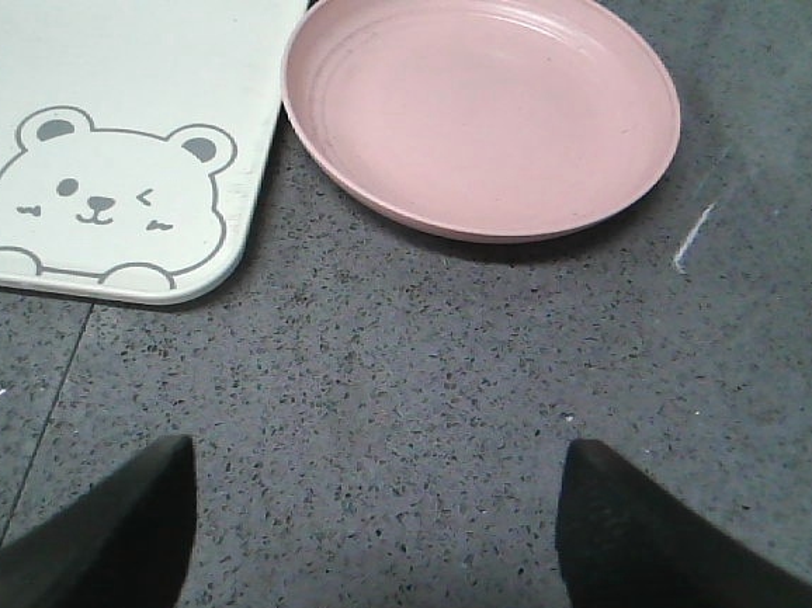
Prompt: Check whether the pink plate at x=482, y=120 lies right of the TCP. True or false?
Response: true

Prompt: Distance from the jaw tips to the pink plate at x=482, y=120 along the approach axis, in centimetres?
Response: 27.7

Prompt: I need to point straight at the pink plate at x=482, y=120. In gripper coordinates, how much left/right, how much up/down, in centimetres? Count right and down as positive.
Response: 5.5, -3.5

